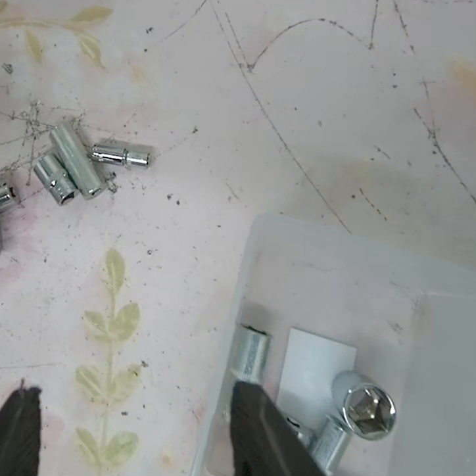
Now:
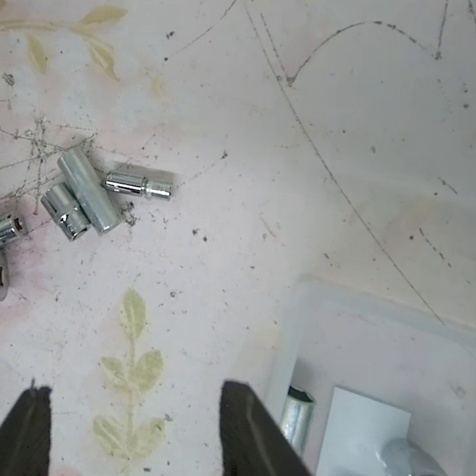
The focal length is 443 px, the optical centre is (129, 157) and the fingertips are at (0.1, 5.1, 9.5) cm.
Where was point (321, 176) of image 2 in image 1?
[277, 146]
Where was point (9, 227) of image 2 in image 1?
[5, 194]
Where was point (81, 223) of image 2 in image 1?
[68, 188]
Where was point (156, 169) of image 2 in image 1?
[136, 143]
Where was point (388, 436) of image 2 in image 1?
[337, 369]
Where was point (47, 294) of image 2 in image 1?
[36, 256]
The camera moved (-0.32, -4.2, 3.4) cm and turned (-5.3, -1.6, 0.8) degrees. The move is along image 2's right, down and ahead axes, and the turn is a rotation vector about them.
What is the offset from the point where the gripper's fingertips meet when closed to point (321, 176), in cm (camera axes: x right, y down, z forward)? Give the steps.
In image 1: (277, 146)
Lens distortion: small
Corrected for the turn = (277, 146) rotated by (5.3, 1.6, -0.8) degrees = (292, 102)
Parallax in y = 102 - 176 = -74 px
Pixels from centre = 102 - 157 = -55 px
Depth = (focal length * move down - pixels from centre * move ahead) / parallax = (443 * (-4.2) - (-55) * 3.4) / (-74) = (-1860.6 - (-187)) / (-74) = -1673.6 / (-74) = 22.6 cm
Right of the camera = (x - centre x) * depth / focal length = (321 - 129) * 22.6 / 443 = 9.8 cm
Down from the camera = (y - centre y) * depth / focal length = (176 - 157) * 22.6 / 443 = 1.0 cm
From the fingertips = (right, down, depth) - fingertips = (9.8, 1.0, 22.6) - (0.1, 5.1, 9.5) = (9.7, -4.1, 13.1) cm
Between the fingers? no
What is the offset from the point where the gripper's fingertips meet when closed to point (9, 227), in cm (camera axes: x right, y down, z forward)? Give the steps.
In image 1: (5, 194)
Lens distortion: small
Corrected for the turn = (5, 194) rotated by (5.3, 1.6, -0.8) degrees = (19, 154)
Parallax in y = 154 - 227 = -73 px
Pixels from centre = 154 - 157 = -3 px
Depth = (focal length * move down - pixels from centre * move ahead) / parallax = (443 * (-4.2) - (-3) * 3.4) / (-73) = (-1860.6 - (-10.2)) / (-73) = -1850.4 / (-73) = 25.3 cm
Right of the camera: about -6.9 cm
Down from the camera: about 3.7 cm
From the fingertips = (right, down, depth) - fingertips = (-6.9, 3.7, 25.3) - (0.1, 5.1, 9.5) = (-7.0, -1.4, 15.8) cm
Between the fingers? no
